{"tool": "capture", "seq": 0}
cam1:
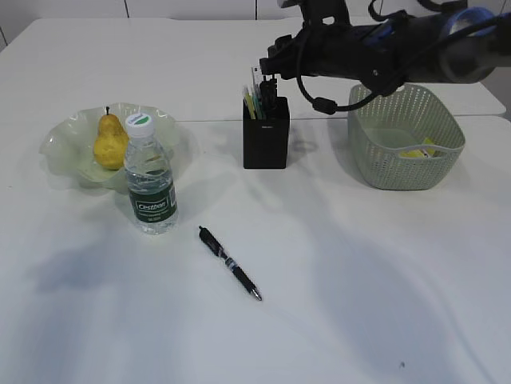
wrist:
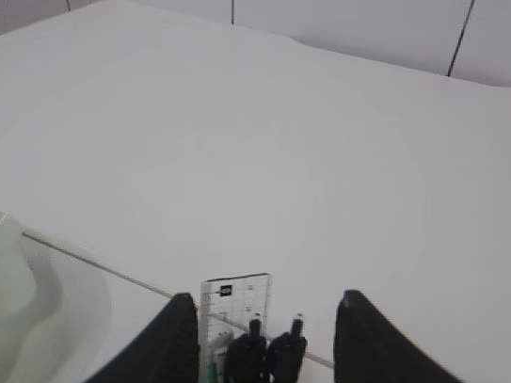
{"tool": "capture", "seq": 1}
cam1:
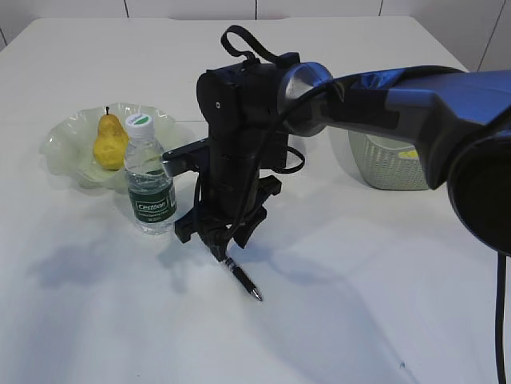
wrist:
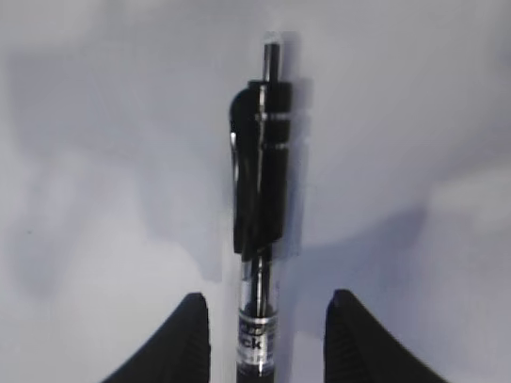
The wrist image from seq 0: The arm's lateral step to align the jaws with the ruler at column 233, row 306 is 12 millimeters left.
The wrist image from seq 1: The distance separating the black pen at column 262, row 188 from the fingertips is 31 millimeters.
